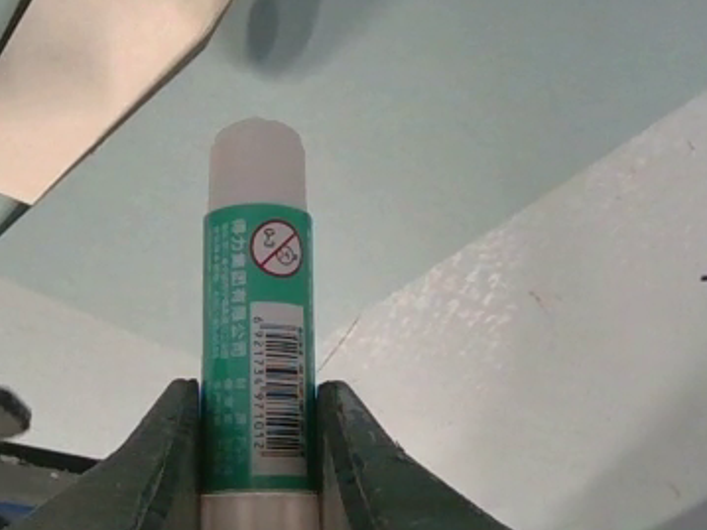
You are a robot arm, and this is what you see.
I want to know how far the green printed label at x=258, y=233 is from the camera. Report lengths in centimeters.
~14.2 centimeters
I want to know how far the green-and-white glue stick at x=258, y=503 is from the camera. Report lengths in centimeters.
~12.7 centimeters
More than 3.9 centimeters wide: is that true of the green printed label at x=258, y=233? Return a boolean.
false
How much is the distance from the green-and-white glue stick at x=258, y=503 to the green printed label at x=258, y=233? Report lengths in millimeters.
~44 millimeters
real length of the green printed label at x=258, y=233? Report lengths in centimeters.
~4.7 centimeters
